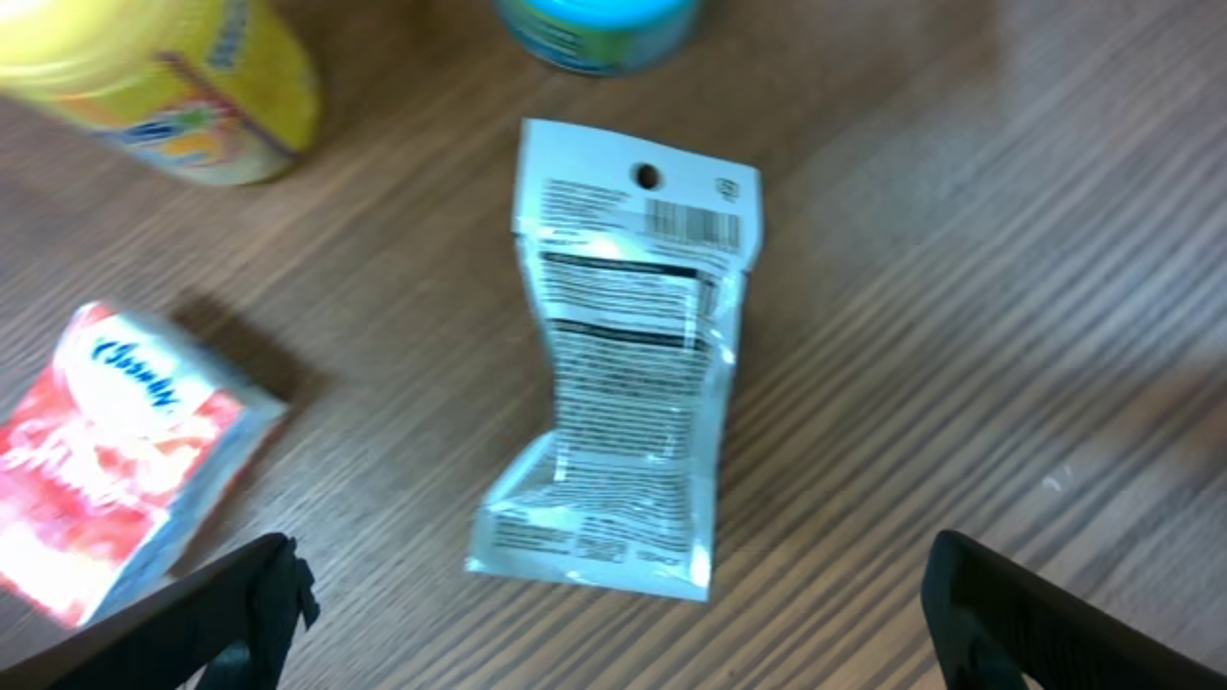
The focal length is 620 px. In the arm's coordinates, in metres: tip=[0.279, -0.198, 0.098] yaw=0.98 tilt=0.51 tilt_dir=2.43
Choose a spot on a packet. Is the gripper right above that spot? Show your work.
Packet: at (637, 209)
Where the gripper would land: (590, 477)
Gap right in the picture ≈ 0.014 m
Gap up in the picture ≈ 0.080 m
Picture right, in the arm's axes = (cos(yaw), sin(yaw)) = (cos(0.98), sin(0.98)) = (0.557, 0.830)
Picture up, in the arm's axes = (-sin(yaw), cos(yaw)) = (-0.830, 0.557)
Move = gap right × picture right + gap up × picture up = 0.014 × (0.557, 0.830) + 0.080 × (-0.830, 0.557) = (-0.059, 0.056) m
Goal = tip + move = (0.279, -0.198) + (-0.059, 0.056) = (0.220, -0.142) m
Distance to move = √((-0.059)² + 0.056²) = 0.081 m
Lined up (within 0.02 m)? 0.081 ≥ 0.02, so no
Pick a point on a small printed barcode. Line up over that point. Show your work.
Small printed barcode: at (679, 223)
Where the gripper would land: (590, 477)
Gap right in the picture ≈ 0.028 m
Gap up in the picture ≈ 0.077 m
Picture right, in the arm's axes = (cos(yaw), sin(yaw)) = (cos(0.98), sin(0.98)) = (0.557, 0.830)
Picture up, in the arm's axes = (-sin(yaw), cos(yaw)) = (-0.830, 0.557)
Move = gap right × picture right + gap up × picture up = 0.028 × (0.557, 0.830) + 0.077 × (-0.830, 0.557) = (-0.048, 0.066) m
Goal = tip + move = (0.279, -0.198) + (-0.048, 0.066) = (0.231, -0.132) m
Distance to move = √((-0.048)² + 0.066²) = 0.082 m
Lined up before moving (within 0.02 m)? 0.082 ≥ 0.02, so no
